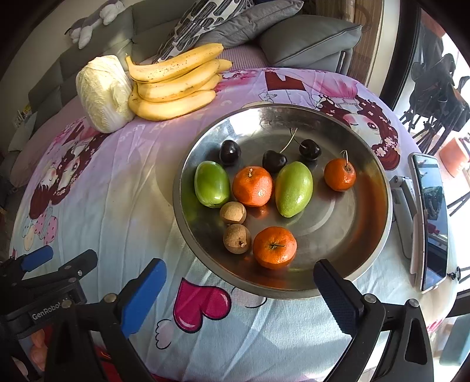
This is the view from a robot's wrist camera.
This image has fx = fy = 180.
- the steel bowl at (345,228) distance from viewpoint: 16.6 cm
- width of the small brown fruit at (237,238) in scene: 2.4 cm
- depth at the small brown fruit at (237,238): 15.5 cm
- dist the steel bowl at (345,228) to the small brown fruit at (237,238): 11.4 cm
